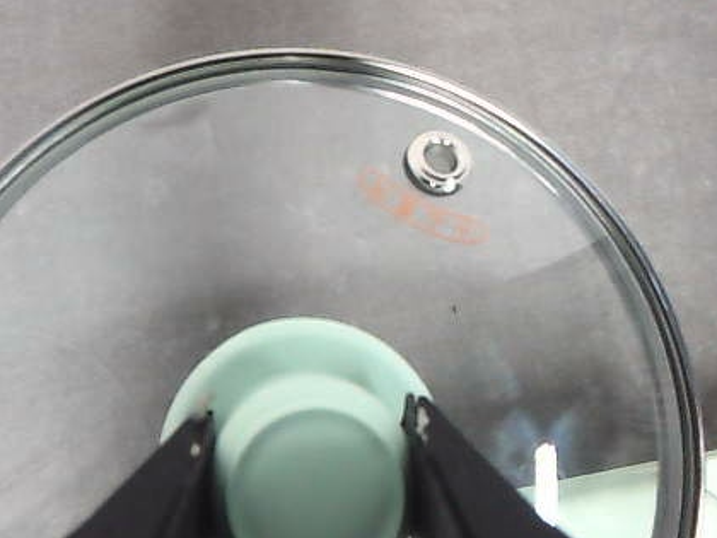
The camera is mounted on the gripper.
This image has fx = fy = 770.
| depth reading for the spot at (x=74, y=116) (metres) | 0.159 |
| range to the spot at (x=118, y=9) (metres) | 0.407 |
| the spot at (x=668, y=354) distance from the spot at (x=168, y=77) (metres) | 0.120 |
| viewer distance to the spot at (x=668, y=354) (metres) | 0.167 |
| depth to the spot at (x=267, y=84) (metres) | 0.164 |
